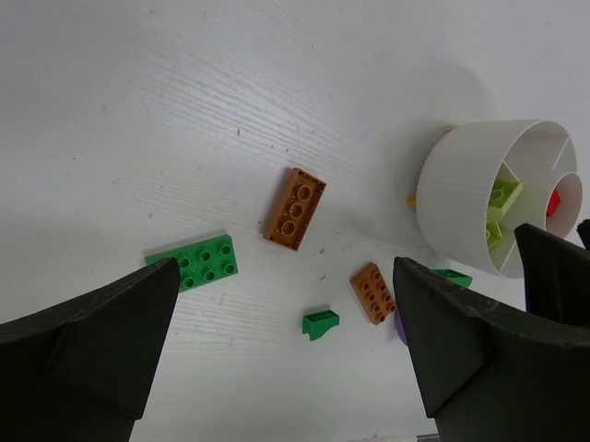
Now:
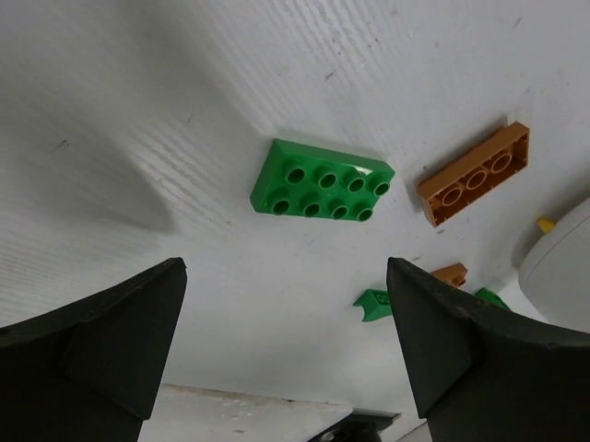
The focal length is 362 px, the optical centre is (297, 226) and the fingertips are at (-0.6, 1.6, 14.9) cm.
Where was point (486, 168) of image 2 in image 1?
[296, 201]
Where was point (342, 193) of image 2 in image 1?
[204, 264]
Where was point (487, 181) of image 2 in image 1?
[306, 207]
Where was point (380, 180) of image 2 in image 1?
[221, 245]
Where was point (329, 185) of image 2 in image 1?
[187, 264]
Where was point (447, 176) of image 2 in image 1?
[273, 219]
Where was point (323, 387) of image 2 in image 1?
[334, 418]
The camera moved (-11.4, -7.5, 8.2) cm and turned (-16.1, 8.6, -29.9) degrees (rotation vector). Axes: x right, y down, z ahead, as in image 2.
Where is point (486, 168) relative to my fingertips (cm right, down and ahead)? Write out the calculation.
In image 1: (296, 201)
Lens distortion: small
Corrected for the turn = (296, 201) rotated by (16.1, -8.6, 29.9) degrees = (283, 86)
Disparity in x = 283 - 486 = -203 px
Pixels from centre = 283 - 297 = -14 px
Depth = (focal length * move right - pixels from centre * move ahead) / disparity = (362 * (-11.4) - (-14) * 8.2) / (-203) = (-4126.8 - (-114.8)) / (-203) = -4012 / (-203) = 19.8 cm
Right of the camera = (x - centre x) * depth / focal length = (486 - 297) * 19.8 / 362 = 10.3 cm
Down from the camera = (y - centre y) * depth / focal length = (168 - 226) * 19.8 / 362 = -3.2 cm
From the fingertips = (right, down, depth) - fingertips = (10.3, -3.2, 19.8) - (-0.6, 1.6, 14.9) = (10.9, -4.8, 4.9) cm
Would closing now pinch that exact spot? no
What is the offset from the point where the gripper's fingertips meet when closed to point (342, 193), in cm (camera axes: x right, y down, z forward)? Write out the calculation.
In image 1: (204, 264)
Lens distortion: small
Corrected for the turn = (204, 264) rotated by (16.1, -8.6, 29.9) degrees = (162, 94)
Disparity in x = 162 - 342 = -180 px
Pixels from centre = 162 - 297 = -135 px
Depth = (focal length * move right - pixels from centre * move ahead) / disparity = (362 * (-11.4) - (-135) * 8.2) / (-180) = (-4126.8 - (-1107)) / (-180) = -3019.8 / (-180) = 16.8 cm
Right of the camera = (x - centre x) * depth / focal length = (342 - 297) * 16.8 / 362 = 2.1 cm
Down from the camera = (y - centre y) * depth / focal length = (193 - 226) * 16.8 / 362 = -1.5 cm
From the fingertips = (right, down, depth) - fingertips = (2.1, -1.5, 16.8) - (-0.6, 1.6, 14.9) = (2.7, -3.1, 1.9) cm
Would closing now pinch that exact spot? no
